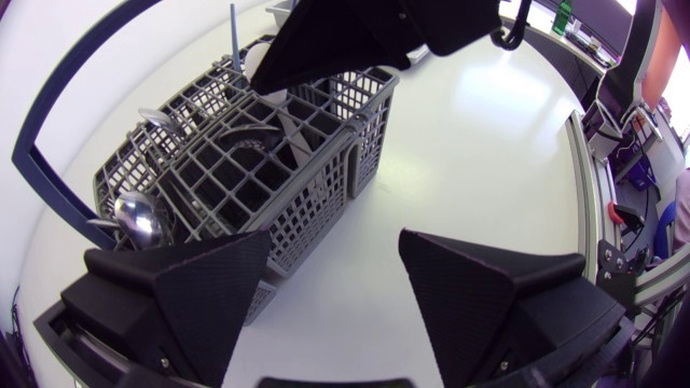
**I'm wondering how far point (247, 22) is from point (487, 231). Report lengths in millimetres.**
686

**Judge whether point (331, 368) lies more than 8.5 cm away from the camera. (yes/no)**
Yes.

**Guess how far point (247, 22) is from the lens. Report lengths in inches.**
20.8

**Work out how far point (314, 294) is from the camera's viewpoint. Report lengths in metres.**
0.195

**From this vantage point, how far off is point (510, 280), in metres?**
0.038

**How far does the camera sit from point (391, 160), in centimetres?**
26.9

